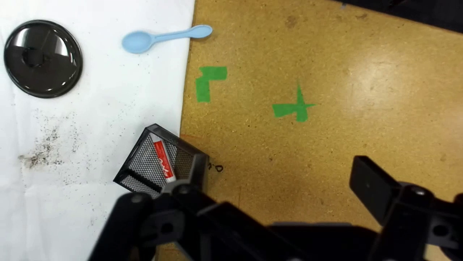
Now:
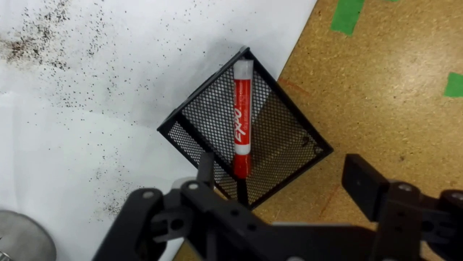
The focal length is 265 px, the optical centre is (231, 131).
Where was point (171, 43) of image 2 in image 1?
[115, 133]
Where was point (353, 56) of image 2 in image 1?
[215, 111]
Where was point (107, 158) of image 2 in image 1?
[95, 210]
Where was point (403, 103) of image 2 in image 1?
[255, 127]
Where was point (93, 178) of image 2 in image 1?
[89, 225]
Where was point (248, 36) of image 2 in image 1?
[155, 118]
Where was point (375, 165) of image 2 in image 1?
[257, 168]
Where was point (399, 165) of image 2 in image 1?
[271, 164]
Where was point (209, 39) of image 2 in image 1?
[135, 125]
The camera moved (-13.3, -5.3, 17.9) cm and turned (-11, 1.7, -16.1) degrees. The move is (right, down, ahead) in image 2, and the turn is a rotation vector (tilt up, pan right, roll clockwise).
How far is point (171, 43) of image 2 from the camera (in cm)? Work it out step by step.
Match in image 1: (115, 133)
Lens distortion: small
With the camera's turn undone = (115, 133) rotated by (11, -1.7, 16.1) degrees = (113, 47)
Parallax in x = 113 - 171 = -58 px
Pixels from centre = 113 - 231 = -118 px
Depth = (focal length * move right - pixels from centre * move ahead) / parallax = (265 * (-13.3) - (-118) * 17.9) / (-58) = (-3524.5 - (-2112.2)) / (-58) = -1412.3 / (-58) = 24.3 cm
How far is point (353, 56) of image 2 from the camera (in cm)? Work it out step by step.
Match in image 1: (215, 111)
Lens distortion: small
With the camera's turn undone = (215, 111) rotated by (11, -1.7, 16.1) degrees = (220, 54)
Parallax in x = 220 - 353 = -133 px
Pixels from centre = 220 - 231 = -11 px
Depth = (focal length * move right - pixels from centre * move ahead) / parallax = (265 * (-13.3) - (-11) * 17.9) / (-133) = (-3524.5 - (-196.9)) / (-133) = -3327.6 / (-133) = 25.0 cm
